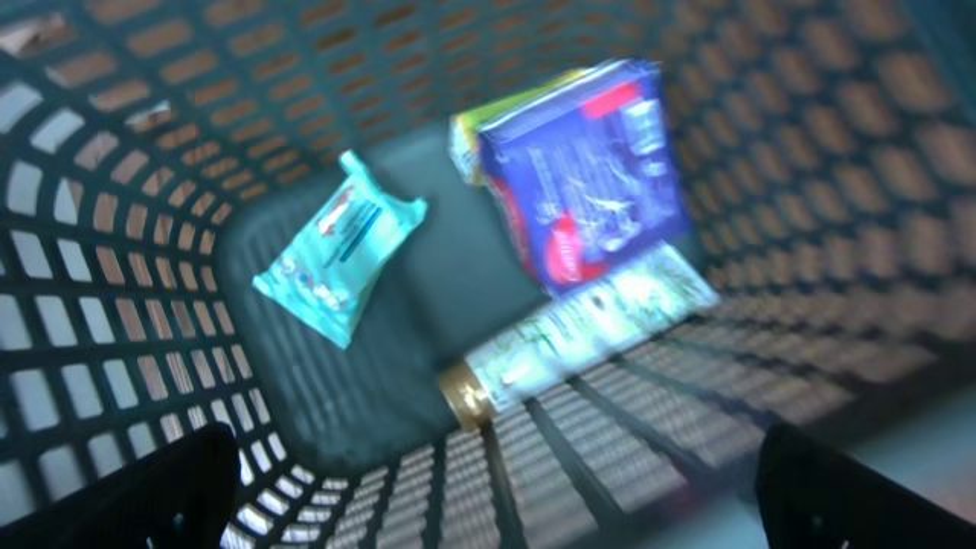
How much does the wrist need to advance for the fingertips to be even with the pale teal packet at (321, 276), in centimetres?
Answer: 26.2cm
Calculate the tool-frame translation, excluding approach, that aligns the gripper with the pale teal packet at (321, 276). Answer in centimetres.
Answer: left 12.7cm; down 9.3cm
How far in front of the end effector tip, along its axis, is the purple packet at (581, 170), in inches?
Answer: 9.7in
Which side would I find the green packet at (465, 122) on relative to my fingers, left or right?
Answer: left
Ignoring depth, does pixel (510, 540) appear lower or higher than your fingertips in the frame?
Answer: lower
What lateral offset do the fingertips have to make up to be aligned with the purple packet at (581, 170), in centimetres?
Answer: right 5.9cm
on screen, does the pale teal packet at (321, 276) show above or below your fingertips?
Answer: above
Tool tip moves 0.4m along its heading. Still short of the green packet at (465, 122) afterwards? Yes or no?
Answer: no
